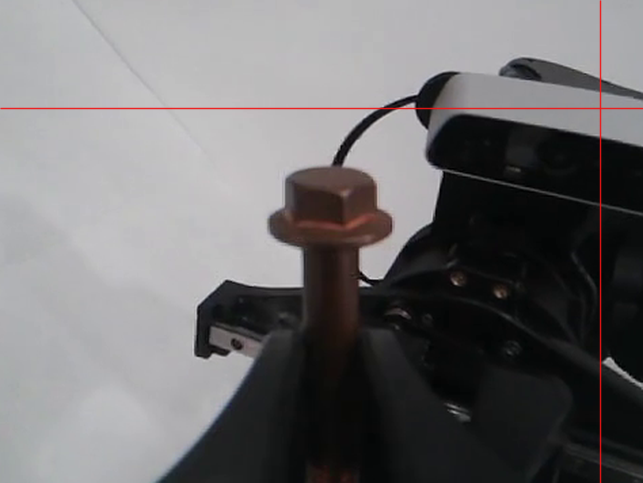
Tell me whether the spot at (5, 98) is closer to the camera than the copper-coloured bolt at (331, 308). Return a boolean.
false

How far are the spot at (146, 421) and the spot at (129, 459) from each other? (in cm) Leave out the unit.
3.1

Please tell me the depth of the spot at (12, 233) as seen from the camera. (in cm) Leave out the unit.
42.7

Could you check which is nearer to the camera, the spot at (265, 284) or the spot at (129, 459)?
spot at (129, 459)

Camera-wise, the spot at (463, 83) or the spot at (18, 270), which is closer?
spot at (463, 83)

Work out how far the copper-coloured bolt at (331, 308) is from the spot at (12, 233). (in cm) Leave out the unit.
37.9

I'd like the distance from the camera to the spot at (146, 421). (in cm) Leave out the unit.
41.1

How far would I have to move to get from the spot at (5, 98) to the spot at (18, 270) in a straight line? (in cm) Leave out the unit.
17.9

